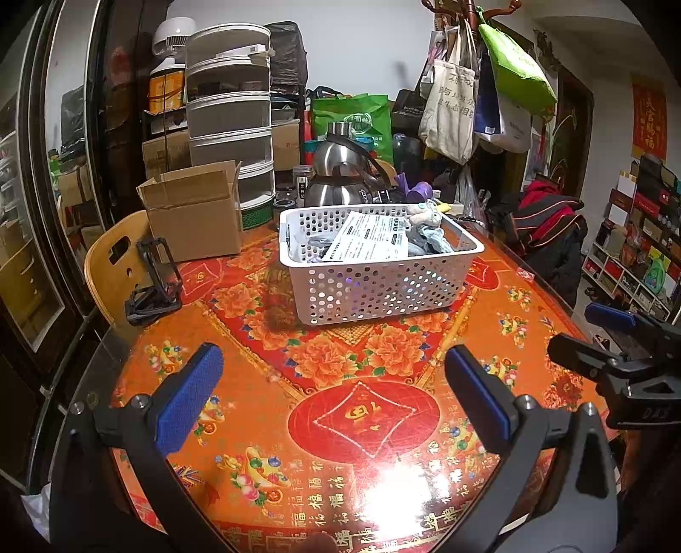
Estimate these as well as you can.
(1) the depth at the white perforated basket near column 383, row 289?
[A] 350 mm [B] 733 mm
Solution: A
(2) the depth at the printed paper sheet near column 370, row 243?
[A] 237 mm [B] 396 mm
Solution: B
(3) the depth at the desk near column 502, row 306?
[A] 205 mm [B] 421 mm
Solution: B
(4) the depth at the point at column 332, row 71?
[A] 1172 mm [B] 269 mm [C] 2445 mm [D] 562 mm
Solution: A
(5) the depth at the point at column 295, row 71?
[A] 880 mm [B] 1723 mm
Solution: A
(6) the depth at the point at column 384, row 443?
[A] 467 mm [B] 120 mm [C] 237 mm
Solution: C
